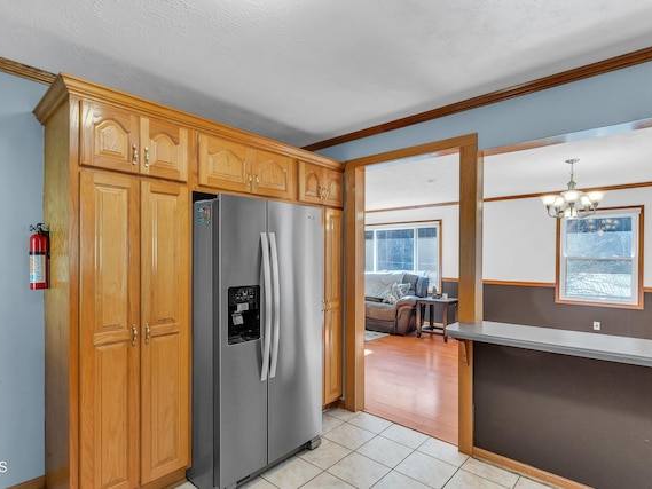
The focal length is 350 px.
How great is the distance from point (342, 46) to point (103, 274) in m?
1.74

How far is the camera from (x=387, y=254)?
8.30 m

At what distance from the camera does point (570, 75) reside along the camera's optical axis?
2149 millimetres

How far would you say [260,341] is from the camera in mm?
2226

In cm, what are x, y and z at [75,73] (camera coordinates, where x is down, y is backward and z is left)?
(-104, -205, 153)

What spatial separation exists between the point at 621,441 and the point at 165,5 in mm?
3298

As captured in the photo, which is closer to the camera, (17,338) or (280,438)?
(17,338)

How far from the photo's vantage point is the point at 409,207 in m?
7.66

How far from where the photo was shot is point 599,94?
209 centimetres

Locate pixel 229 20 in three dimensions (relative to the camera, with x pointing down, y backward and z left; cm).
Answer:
(-105, -161, 45)

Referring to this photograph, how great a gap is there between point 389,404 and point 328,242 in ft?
5.71

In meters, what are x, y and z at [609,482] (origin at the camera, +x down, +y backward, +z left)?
(1.39, -2.08, -1.65)

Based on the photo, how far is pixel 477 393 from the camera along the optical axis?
8.47ft

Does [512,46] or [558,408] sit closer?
[512,46]

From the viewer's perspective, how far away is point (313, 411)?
8.50ft

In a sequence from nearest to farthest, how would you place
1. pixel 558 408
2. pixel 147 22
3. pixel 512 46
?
pixel 147 22
pixel 512 46
pixel 558 408

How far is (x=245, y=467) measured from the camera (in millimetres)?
2130

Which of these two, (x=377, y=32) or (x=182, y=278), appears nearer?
(x=377, y=32)

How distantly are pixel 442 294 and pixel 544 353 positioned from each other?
14.4 feet

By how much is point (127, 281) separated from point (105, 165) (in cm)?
63

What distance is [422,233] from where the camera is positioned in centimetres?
762

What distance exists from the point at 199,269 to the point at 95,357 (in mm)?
706

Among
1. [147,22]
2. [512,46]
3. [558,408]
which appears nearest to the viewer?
[147,22]
